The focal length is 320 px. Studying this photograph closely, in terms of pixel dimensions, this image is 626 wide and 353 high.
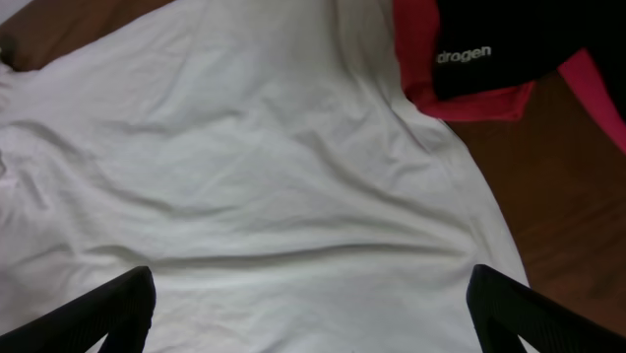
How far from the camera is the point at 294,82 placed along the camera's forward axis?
304mm

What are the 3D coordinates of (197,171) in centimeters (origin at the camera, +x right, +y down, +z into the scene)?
(-11.9, -0.6, 32.7)

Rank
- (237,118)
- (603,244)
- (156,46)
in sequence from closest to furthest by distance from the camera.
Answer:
(603,244) → (237,118) → (156,46)

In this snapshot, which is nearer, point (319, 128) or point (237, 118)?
point (319, 128)

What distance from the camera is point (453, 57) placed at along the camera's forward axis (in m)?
0.243

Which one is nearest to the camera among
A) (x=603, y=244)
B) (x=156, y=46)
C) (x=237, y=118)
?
(x=603, y=244)

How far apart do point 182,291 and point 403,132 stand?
26.6cm

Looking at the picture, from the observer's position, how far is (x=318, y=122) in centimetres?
29.5

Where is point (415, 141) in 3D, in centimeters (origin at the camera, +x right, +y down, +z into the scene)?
(8.7, -3.0, 27.2)

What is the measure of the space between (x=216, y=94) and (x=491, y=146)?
0.853ft

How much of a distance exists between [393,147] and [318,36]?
0.126 metres

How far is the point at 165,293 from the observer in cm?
32.9

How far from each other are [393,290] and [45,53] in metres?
0.494

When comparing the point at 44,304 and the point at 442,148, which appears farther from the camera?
the point at 44,304

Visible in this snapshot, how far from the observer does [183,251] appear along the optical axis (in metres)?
0.327

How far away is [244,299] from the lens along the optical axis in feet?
1.002

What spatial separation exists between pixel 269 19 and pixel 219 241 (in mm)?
226

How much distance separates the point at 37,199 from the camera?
0.386 m

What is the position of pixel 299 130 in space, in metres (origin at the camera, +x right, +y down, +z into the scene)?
(-0.013, -0.043, 0.300)

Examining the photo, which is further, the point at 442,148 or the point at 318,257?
the point at 318,257

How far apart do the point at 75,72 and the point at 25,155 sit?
126 millimetres

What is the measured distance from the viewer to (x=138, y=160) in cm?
34.9

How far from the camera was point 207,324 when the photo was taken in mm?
314
